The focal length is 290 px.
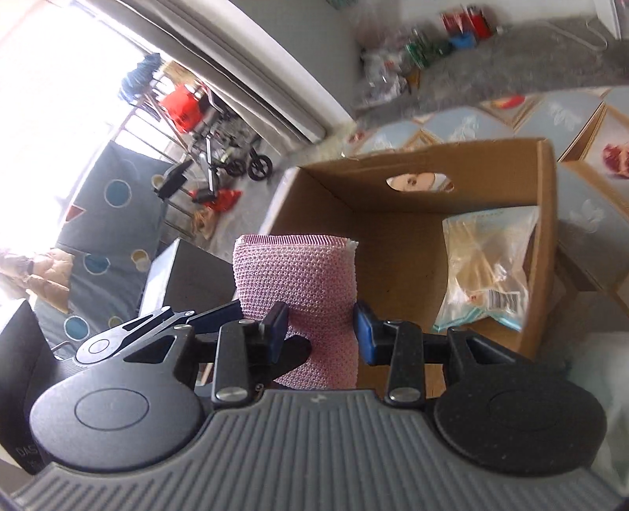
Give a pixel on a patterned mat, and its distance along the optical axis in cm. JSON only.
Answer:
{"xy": [472, 118], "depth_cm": 39.1}

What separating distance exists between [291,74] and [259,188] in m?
0.790

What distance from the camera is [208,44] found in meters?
1.084

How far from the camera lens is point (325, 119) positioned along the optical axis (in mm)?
1517

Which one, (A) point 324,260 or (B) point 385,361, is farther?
(A) point 324,260

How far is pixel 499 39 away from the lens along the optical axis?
100.6 cm

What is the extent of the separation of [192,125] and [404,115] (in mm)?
1368

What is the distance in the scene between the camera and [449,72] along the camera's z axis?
1161mm

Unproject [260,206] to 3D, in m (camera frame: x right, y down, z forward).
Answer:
(-0.357, -0.210, 1.726)

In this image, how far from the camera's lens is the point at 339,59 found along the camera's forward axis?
135.4 centimetres

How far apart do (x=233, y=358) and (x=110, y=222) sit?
2312 millimetres

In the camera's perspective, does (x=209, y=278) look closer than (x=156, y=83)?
Yes

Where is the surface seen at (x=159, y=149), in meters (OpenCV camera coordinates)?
(-1.329, -0.758, 2.075)

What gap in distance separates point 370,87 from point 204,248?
5.002 ft

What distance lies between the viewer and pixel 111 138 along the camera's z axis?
177.1cm

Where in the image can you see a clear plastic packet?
(488,267)

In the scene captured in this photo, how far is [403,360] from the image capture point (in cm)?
7.2

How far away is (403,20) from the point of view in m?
1.228

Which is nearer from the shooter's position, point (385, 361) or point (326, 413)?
point (326, 413)
